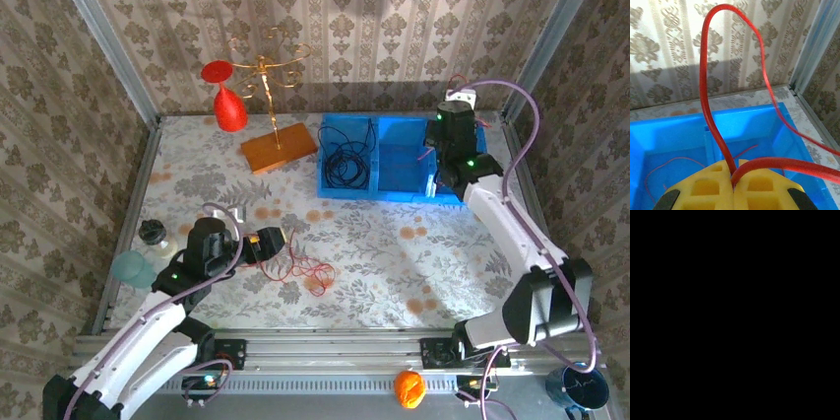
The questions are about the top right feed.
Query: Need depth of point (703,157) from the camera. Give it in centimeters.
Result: 37.2
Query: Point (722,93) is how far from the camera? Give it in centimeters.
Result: 53.3
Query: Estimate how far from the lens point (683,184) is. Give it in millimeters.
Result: 67
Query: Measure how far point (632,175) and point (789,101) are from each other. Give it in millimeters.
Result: 425
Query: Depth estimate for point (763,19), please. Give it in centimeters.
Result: 38.9
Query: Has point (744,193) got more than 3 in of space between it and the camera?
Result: No.
